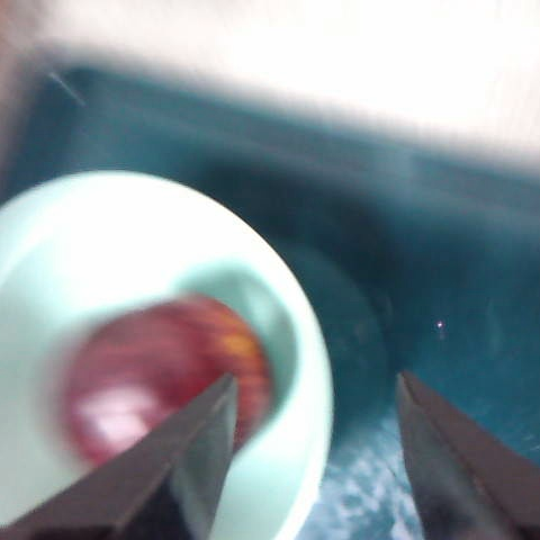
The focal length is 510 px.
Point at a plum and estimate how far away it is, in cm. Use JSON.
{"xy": [160, 377], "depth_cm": 14.7}
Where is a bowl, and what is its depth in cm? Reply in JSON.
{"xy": [24, 293], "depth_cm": 17.2}
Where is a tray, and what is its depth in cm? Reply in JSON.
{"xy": [507, 316], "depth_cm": 17.9}
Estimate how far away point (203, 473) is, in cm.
9.7
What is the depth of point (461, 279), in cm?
18.4
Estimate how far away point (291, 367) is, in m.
0.17
